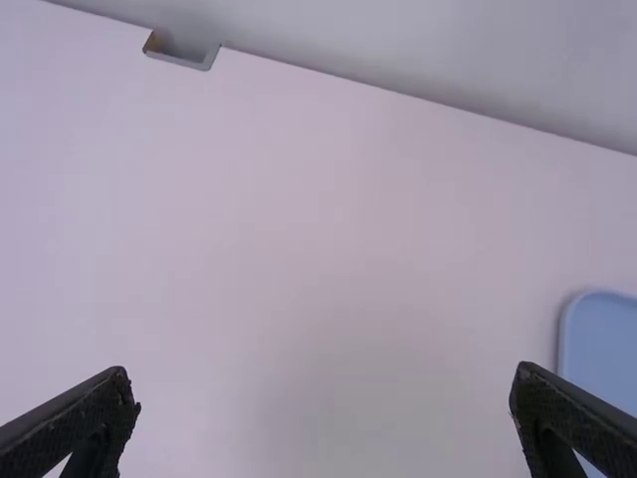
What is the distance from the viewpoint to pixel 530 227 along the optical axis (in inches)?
12.34

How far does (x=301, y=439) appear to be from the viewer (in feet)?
0.823

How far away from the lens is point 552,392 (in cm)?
7.7

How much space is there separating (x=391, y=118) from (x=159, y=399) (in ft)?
0.931

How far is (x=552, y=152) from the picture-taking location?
34.0 centimetres

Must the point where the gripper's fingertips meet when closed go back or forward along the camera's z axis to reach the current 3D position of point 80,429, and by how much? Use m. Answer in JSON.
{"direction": "back", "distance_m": 0.019}

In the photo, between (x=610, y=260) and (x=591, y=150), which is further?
(x=591, y=150)

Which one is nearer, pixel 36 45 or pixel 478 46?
pixel 478 46

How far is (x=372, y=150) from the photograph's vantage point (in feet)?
1.077

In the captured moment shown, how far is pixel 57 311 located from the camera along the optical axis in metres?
0.267

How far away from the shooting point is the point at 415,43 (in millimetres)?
327

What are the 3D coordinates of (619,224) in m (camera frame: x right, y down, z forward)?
(0.248, -0.016, 0.319)

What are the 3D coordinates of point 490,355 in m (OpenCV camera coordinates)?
(0.121, 0.079, 0.276)

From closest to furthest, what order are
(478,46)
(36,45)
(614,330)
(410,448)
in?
(410,448), (614,330), (478,46), (36,45)

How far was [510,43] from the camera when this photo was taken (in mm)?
305

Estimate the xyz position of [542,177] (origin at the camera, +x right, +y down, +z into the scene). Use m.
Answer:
(0.190, -0.056, 0.330)

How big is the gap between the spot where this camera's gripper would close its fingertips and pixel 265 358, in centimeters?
18.1

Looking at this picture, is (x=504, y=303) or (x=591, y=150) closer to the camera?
(x=504, y=303)

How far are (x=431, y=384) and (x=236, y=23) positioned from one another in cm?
34.7

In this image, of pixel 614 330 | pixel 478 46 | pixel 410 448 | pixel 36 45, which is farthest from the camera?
pixel 36 45

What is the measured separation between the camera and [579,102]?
1.099 feet

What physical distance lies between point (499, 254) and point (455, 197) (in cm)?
5.6

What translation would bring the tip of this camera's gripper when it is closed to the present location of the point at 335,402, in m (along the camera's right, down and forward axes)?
(0.010, 0.071, 0.165)

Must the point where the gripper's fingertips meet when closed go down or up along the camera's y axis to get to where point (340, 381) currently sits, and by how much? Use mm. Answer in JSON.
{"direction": "down", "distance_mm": 59}

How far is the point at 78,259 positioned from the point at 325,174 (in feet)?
0.641

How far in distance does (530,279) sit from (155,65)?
0.362m

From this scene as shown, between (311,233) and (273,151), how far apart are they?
78 mm
